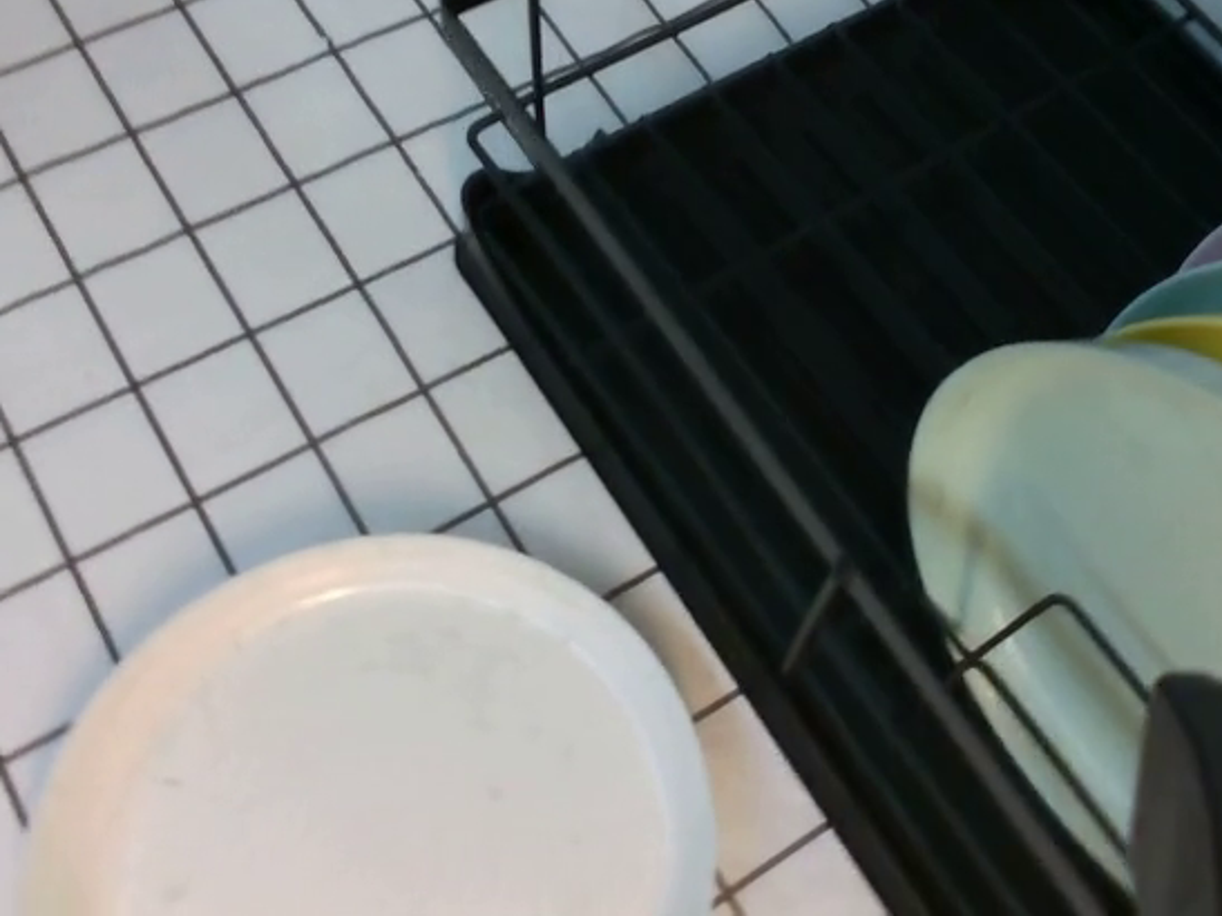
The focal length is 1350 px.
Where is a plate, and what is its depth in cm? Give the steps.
Pixel: (398, 724)
Endpoints: (77, 726), (691, 726)
Size in pixels = 691 - 77 = 614 px
Real size ≈ 16.6 cm
Depth = focal length * real size / size in pixels = 1350 * 16.6 / 614 = 36.5 cm
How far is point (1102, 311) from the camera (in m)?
0.477
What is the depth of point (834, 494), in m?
0.434
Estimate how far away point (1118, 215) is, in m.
0.496
